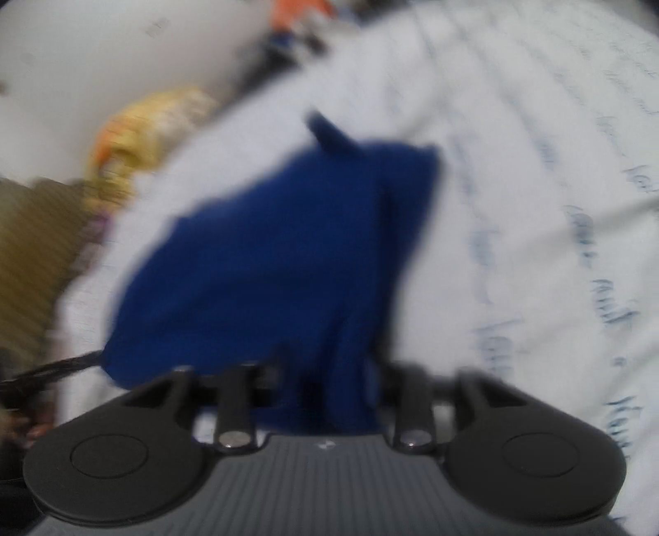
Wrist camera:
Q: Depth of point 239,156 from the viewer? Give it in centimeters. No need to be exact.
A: approximately 47 cm
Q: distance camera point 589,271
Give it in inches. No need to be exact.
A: approximately 5 in
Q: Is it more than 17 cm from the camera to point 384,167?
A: yes
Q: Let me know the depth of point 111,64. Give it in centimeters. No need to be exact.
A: approximately 137 cm
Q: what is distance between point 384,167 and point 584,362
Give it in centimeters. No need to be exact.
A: approximately 20 cm
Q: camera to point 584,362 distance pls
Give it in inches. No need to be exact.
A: approximately 4 in
